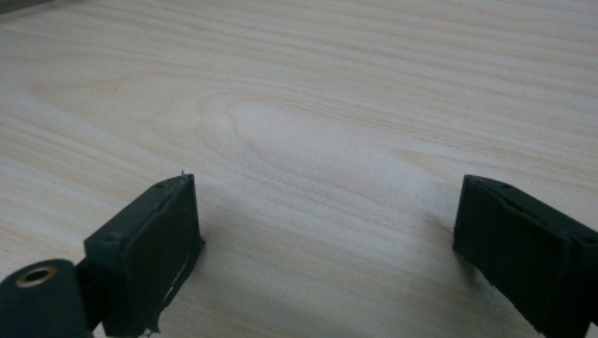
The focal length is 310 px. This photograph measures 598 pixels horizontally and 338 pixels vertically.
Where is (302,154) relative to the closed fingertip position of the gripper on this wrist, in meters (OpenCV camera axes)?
(-0.007, -0.014, 0.004)

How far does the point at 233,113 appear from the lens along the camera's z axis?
12.6cm

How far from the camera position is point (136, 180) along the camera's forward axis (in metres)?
0.112

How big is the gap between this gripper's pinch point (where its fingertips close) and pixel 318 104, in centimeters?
3.9

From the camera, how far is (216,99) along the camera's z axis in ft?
0.426

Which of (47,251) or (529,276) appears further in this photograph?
(47,251)

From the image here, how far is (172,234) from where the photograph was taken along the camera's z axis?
73 millimetres

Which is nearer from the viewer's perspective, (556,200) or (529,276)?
(529,276)

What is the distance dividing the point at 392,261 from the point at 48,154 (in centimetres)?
13.3

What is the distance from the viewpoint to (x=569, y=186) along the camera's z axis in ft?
0.360

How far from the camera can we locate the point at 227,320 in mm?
89

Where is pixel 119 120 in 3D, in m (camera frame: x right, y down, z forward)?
(-0.073, -0.020, 0.125)

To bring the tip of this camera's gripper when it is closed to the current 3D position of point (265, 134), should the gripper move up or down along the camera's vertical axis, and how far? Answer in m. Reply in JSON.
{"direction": "up", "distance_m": 0.022}

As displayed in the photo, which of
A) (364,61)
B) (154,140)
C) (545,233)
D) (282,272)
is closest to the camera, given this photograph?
(545,233)

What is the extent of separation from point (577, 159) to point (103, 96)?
7.56 inches

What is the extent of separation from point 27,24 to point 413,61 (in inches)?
7.52

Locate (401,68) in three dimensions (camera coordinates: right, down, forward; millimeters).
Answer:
(47, -46, 138)

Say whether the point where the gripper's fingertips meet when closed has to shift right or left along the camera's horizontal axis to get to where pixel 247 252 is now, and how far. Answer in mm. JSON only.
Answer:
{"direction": "left", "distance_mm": 25}

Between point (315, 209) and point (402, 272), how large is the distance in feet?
0.113

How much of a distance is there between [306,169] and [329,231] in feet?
0.081

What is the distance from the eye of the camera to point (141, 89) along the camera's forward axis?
0.133m

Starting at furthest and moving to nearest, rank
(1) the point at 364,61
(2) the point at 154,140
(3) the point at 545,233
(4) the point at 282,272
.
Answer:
(1) the point at 364,61
(2) the point at 154,140
(4) the point at 282,272
(3) the point at 545,233

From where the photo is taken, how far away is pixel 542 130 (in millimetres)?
122

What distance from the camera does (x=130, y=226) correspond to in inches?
2.43

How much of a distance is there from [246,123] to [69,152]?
0.069 meters

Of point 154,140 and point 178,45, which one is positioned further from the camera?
point 178,45

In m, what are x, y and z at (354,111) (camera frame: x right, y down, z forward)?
(0.023, -0.024, 0.126)
